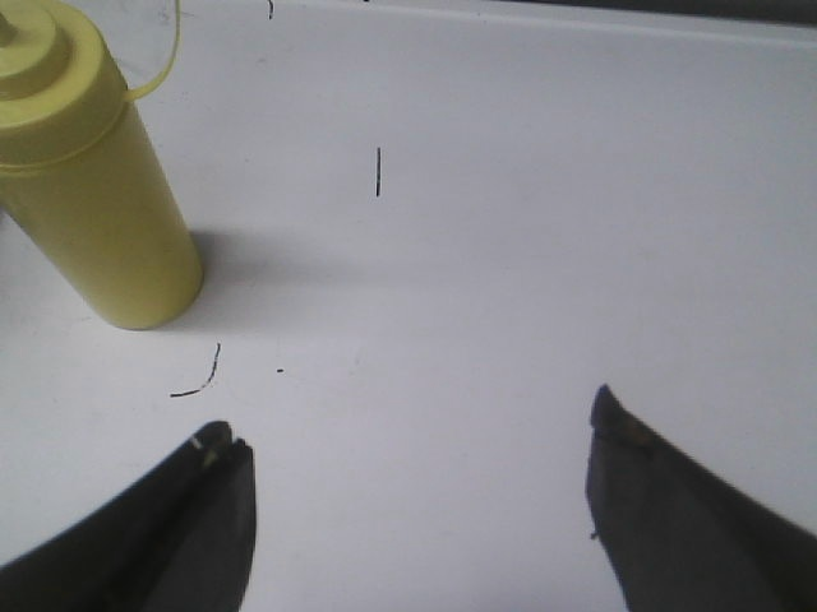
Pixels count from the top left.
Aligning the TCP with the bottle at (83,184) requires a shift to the left.
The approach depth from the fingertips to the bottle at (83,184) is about 13 cm.
